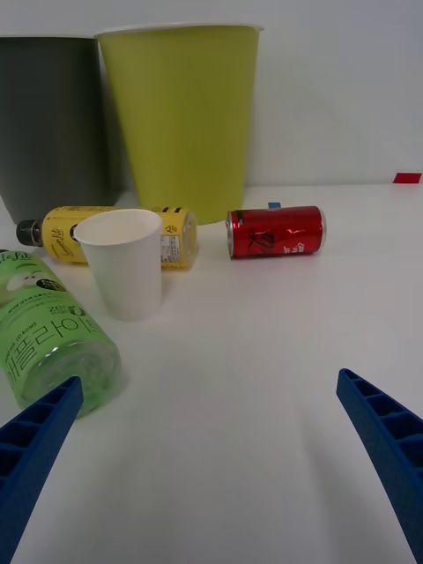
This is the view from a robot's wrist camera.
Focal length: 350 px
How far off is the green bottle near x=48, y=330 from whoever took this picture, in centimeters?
The camera is 20.2 centimeters from the green bottle near x=48, y=330.
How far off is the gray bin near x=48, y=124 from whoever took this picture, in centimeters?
The camera is 42.3 centimeters from the gray bin near x=48, y=124.
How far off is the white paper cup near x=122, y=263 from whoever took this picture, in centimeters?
The camera is 26.7 centimeters from the white paper cup near x=122, y=263.
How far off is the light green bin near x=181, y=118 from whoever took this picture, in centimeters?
The camera is 40.4 centimeters from the light green bin near x=181, y=118.
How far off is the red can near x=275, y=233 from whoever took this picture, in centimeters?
The camera is 37.1 centimeters from the red can near x=275, y=233.
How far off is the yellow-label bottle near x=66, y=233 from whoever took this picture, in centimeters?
The camera is 36.8 centimeters from the yellow-label bottle near x=66, y=233.
